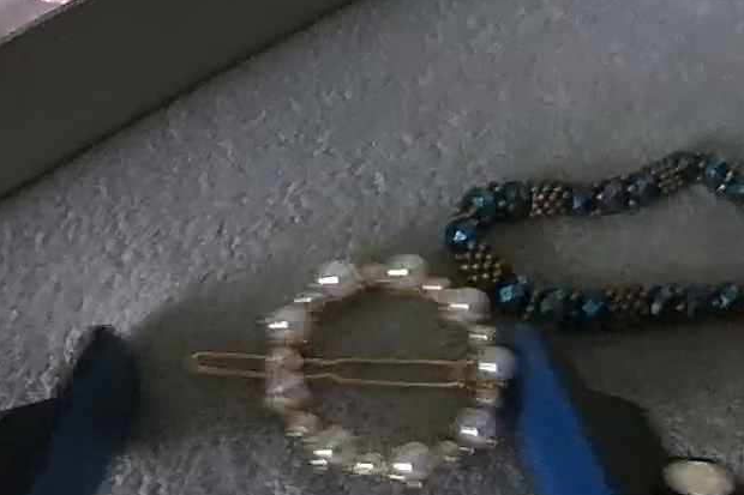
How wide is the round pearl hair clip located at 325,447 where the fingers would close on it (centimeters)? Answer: 3.9 centimeters.
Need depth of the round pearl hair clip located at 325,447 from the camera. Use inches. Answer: 4.1 inches.
